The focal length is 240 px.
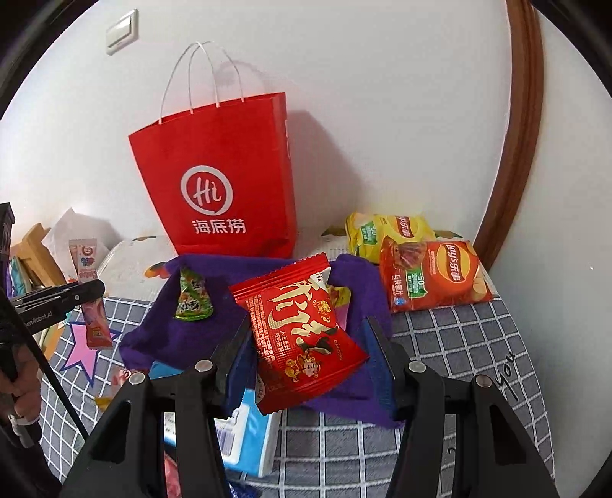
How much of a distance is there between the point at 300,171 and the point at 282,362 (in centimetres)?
38.5

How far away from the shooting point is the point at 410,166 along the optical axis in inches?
15.84

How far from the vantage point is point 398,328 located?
1.004ft

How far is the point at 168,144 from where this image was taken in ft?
0.818

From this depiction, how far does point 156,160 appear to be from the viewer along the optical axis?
265 millimetres

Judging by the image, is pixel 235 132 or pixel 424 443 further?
pixel 235 132

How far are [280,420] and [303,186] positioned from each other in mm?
389

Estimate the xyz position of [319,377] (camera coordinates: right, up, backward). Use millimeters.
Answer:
(4, -49, -90)

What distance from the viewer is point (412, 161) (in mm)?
394

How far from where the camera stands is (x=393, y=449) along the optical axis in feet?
0.612

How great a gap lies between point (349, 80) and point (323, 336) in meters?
0.389

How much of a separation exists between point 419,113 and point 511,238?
362mm

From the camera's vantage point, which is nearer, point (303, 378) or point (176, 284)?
point (303, 378)

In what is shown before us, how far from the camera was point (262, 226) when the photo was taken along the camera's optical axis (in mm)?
351

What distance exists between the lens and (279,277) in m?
0.117

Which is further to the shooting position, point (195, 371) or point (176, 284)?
point (176, 284)

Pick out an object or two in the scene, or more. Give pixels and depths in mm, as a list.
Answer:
- red packet (301,336): 96 mm
- purple cloth (191,333): 305 mm

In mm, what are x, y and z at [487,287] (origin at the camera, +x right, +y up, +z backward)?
(293, -45, -309)
